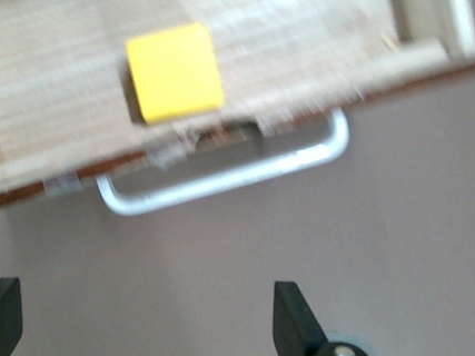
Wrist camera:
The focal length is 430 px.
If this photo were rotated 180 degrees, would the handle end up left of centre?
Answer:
yes
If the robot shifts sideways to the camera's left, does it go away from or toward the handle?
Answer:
away from
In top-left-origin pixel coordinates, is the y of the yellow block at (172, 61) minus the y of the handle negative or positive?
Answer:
negative
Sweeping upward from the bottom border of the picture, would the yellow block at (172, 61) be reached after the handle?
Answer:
yes
